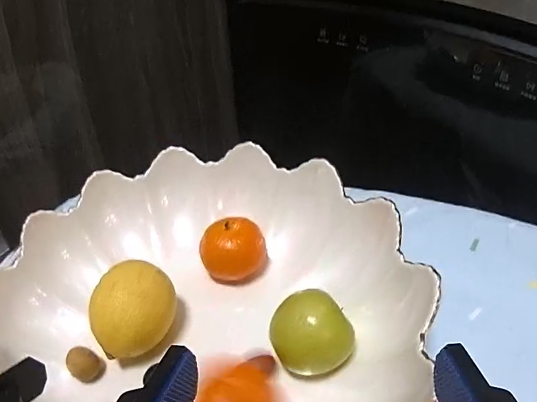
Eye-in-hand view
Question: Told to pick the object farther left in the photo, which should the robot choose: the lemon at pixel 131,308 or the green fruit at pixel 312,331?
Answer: the lemon

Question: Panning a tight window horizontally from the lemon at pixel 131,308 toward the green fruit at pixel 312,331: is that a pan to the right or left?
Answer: right

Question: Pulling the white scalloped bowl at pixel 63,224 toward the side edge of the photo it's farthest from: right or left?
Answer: right

